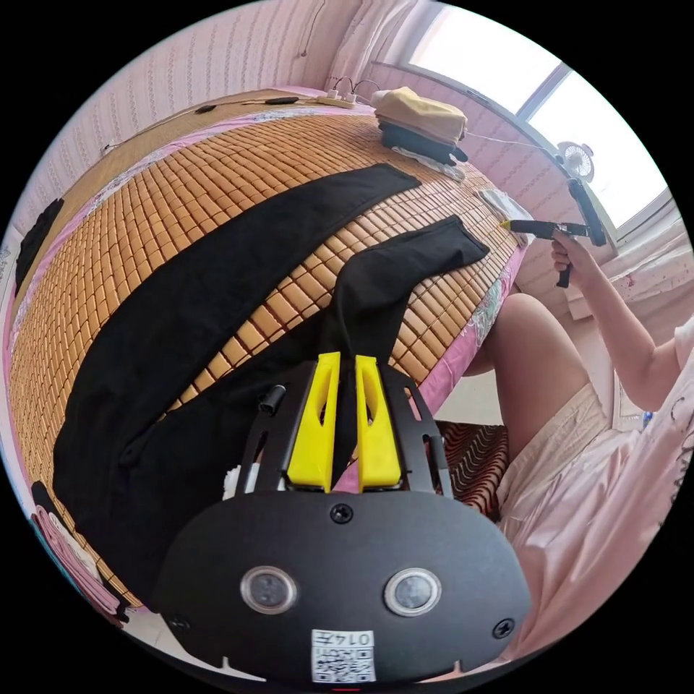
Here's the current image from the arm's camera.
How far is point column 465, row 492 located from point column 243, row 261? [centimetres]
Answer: 52.1 centimetres
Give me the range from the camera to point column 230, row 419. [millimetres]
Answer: 189 millimetres
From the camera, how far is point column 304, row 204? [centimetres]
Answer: 28.7 centimetres
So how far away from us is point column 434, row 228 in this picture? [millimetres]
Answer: 347 millimetres
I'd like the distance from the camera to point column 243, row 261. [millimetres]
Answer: 238 millimetres
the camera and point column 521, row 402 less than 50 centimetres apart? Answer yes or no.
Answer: Yes
